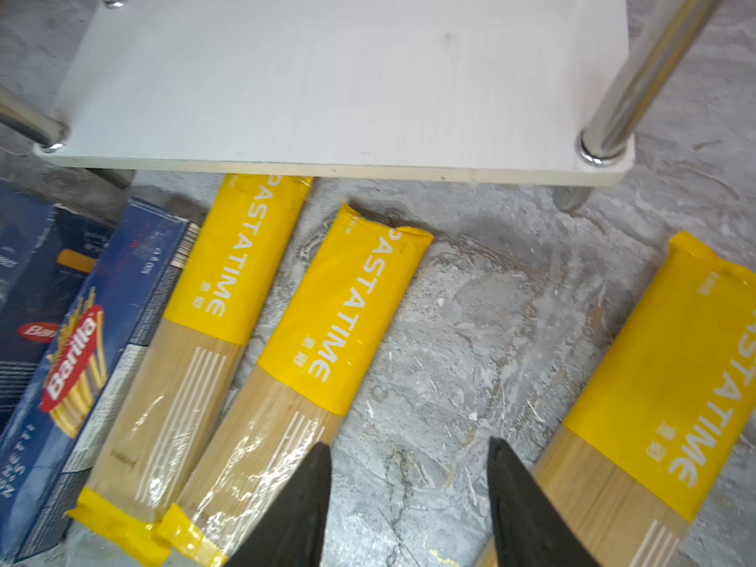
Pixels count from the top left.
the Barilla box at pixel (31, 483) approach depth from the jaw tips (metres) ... 0.087
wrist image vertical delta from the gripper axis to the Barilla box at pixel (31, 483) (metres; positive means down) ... 0.151
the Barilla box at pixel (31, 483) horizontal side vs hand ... left
